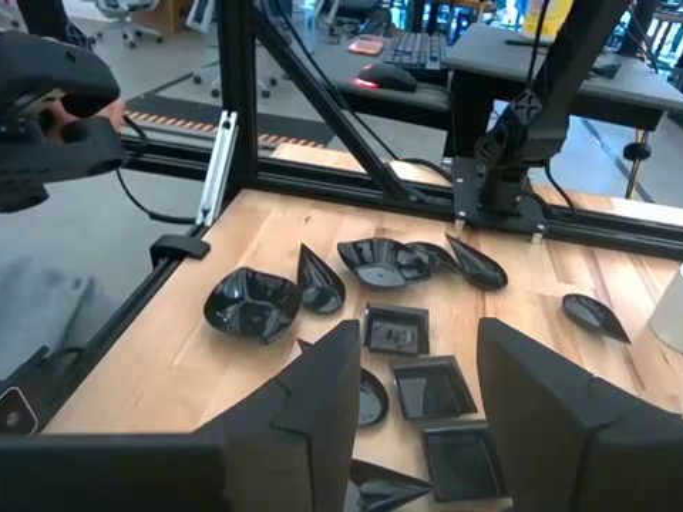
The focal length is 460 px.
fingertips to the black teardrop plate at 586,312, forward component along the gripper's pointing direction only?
35.2 cm more.
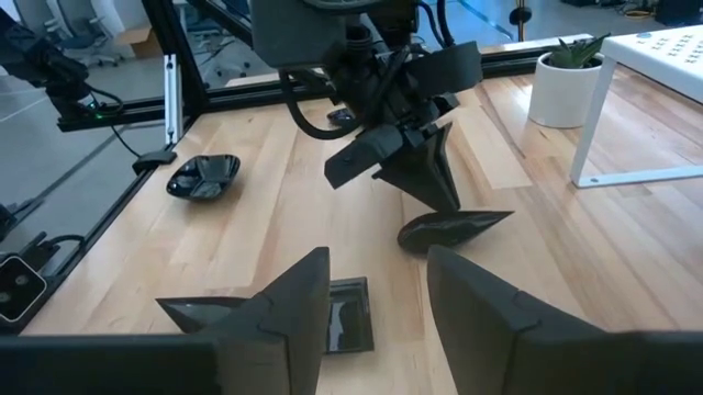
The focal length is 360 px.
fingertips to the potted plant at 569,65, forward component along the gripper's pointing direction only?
35.5 cm more.
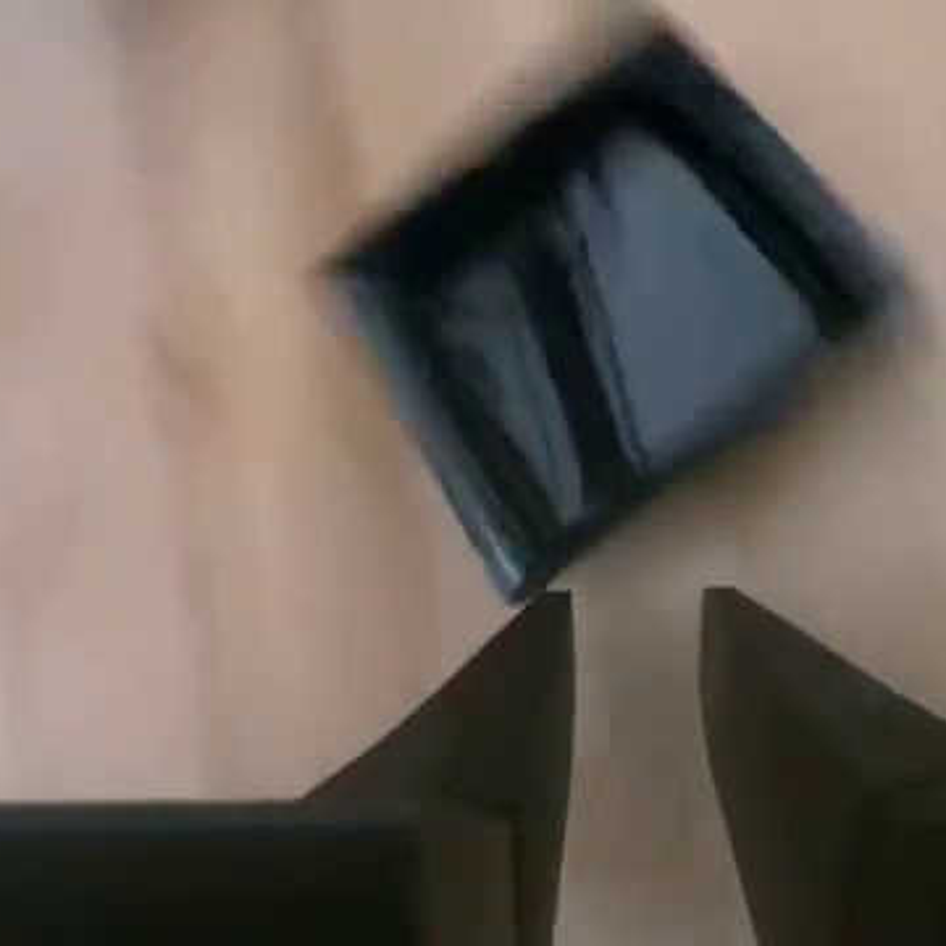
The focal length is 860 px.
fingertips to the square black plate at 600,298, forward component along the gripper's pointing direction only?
2.6 cm more.
